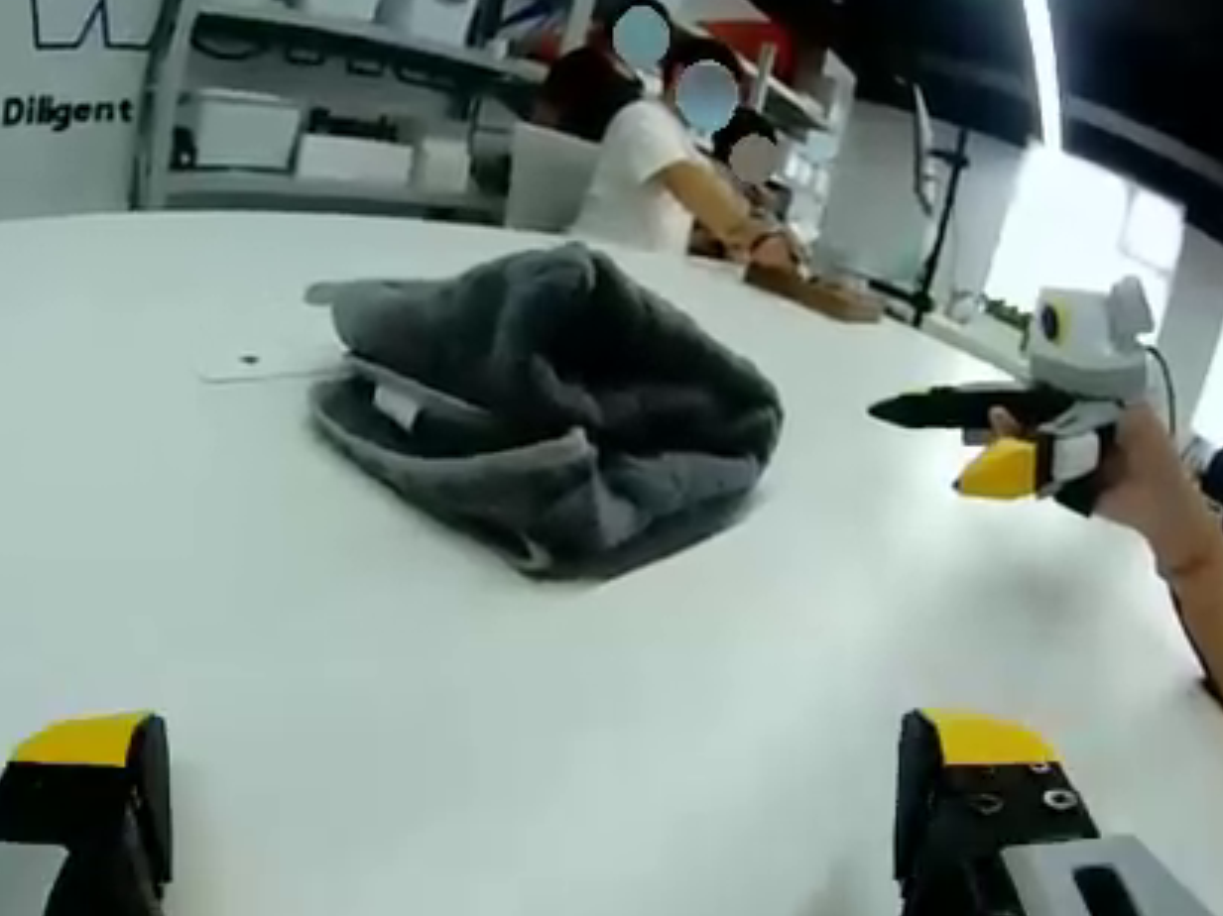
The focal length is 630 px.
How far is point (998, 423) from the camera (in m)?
0.315
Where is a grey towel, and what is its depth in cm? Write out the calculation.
Pixel: (534, 400)
Edge pixels: (441, 519), (619, 270)
Apparent size = √((619 − 441)² + (519 − 270)²) = 306 px
Physical size ≈ 11.3 cm
Distance = focal length × physical size ÷ apparent size = 630 × 11.3 ÷ 306 = 23.3 cm
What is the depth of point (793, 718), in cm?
17.2
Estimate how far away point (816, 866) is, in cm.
12.2
